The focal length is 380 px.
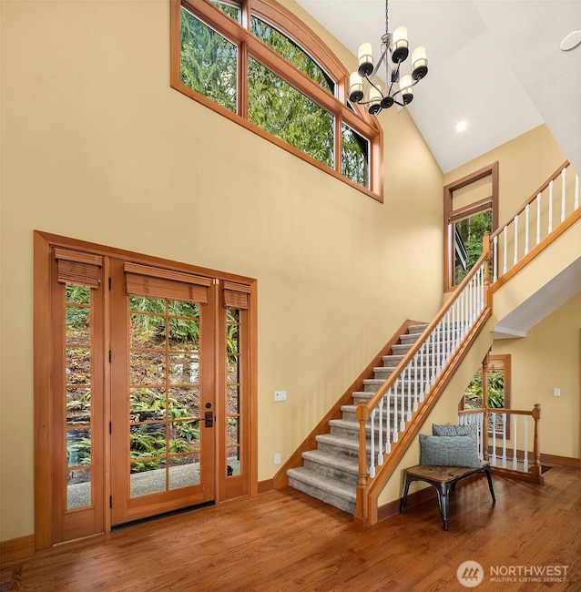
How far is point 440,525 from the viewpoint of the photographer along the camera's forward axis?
3347 mm

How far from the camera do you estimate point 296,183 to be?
4.88 metres

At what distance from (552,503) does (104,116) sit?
5.77 meters

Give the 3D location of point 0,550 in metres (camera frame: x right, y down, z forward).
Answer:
(-2.02, 1.77, 2.64)

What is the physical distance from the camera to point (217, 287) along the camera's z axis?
13.2ft

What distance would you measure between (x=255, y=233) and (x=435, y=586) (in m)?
3.50

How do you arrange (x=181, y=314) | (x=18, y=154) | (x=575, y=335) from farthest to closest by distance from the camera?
(x=575, y=335)
(x=181, y=314)
(x=18, y=154)

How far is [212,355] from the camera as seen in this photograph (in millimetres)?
3924

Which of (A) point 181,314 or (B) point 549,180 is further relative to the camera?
(B) point 549,180

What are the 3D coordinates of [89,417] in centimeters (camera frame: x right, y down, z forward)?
(-166, 101, 313)

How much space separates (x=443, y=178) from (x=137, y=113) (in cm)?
605

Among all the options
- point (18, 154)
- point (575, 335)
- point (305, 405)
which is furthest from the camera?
point (575, 335)

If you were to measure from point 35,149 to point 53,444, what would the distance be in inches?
90.1

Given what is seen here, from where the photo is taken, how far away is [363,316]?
18.5ft

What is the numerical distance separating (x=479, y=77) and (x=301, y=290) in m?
4.71

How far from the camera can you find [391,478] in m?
3.58

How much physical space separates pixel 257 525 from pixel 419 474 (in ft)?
5.05

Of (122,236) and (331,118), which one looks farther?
(331,118)

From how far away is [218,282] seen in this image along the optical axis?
403cm

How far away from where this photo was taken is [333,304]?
5195mm

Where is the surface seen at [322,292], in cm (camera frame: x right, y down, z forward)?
(43, -4, 506)

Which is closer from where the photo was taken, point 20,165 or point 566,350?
point 20,165

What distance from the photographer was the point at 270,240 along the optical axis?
4520mm
